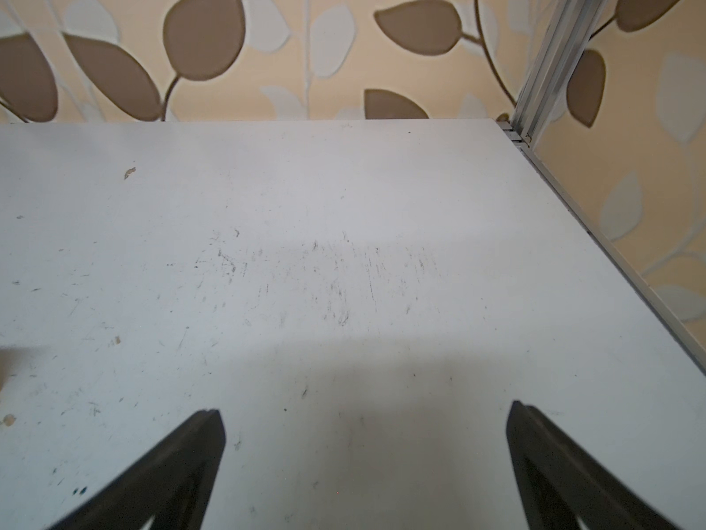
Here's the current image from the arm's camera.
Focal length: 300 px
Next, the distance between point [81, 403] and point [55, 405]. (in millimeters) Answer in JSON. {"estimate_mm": 14}
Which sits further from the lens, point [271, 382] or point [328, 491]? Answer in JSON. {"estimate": "point [271, 382]"}
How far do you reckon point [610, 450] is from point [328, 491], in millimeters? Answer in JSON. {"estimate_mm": 155}
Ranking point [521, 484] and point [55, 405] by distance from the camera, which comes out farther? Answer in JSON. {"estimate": "point [55, 405]"}
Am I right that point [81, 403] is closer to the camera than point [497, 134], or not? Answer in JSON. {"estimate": true}
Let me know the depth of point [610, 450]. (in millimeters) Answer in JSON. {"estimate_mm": 162}
